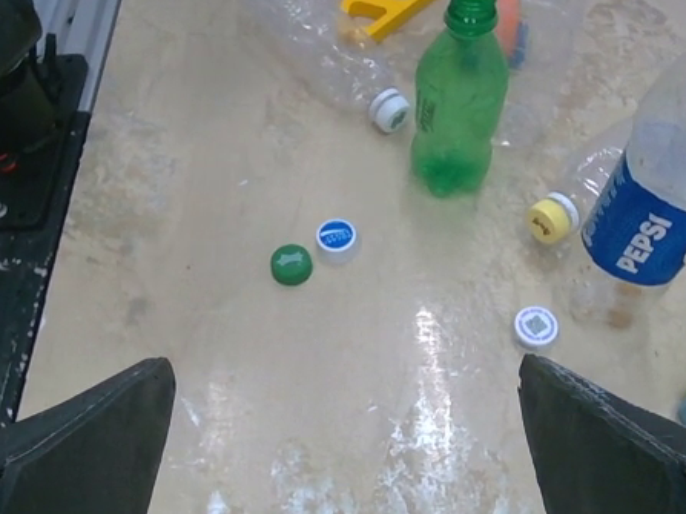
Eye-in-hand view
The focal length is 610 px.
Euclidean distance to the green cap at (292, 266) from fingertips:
29 centimeters
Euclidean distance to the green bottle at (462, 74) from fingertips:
28 centimeters
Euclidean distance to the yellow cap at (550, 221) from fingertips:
30 centimeters
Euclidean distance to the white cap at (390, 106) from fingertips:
38 centimeters
